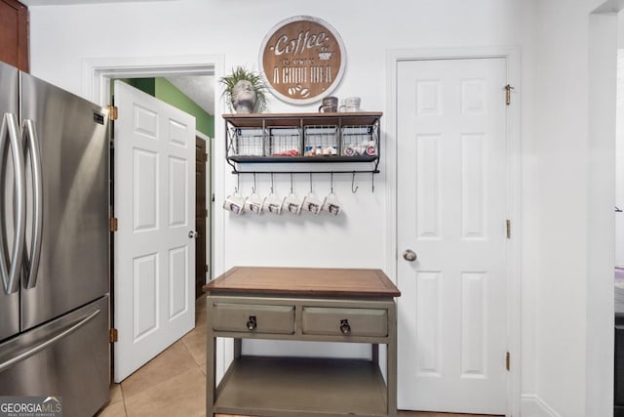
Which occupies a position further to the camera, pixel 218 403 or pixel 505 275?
pixel 505 275

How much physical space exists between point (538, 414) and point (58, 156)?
9.45ft

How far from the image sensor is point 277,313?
1262 millimetres

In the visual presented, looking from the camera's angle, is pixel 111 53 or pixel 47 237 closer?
pixel 47 237

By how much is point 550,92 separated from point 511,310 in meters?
1.24

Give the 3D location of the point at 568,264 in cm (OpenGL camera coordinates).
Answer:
(132, -29, -144)

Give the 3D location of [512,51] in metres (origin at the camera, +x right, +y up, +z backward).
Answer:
(1.17, 0.91, -1.63)

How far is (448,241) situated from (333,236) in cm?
68

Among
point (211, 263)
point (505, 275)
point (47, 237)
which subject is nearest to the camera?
point (47, 237)

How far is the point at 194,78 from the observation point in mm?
2754

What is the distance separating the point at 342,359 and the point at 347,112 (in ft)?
4.65

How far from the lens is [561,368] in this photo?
1.48 meters

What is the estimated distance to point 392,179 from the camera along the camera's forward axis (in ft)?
5.51

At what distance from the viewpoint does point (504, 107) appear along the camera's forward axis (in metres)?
1.64

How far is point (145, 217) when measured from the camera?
2070 mm

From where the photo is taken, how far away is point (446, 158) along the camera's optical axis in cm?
167

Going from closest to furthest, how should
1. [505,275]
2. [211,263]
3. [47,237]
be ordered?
[47,237]
[505,275]
[211,263]

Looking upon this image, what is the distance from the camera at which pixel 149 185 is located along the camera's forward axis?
6.91 ft

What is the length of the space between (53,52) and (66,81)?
0.68ft

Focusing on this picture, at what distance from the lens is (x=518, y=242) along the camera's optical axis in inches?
64.4

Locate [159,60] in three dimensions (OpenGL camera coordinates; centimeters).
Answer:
(-96, 94, -177)

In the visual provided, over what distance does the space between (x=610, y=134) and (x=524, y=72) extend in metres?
0.57

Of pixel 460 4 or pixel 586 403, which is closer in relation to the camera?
pixel 586 403
